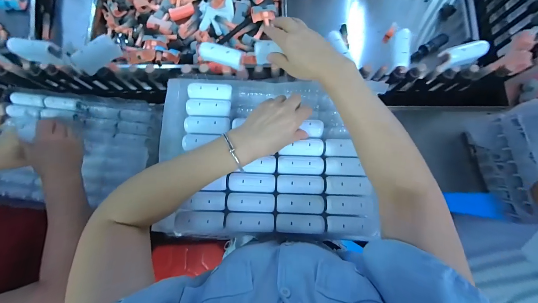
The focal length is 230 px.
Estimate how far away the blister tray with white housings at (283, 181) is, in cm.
38.4
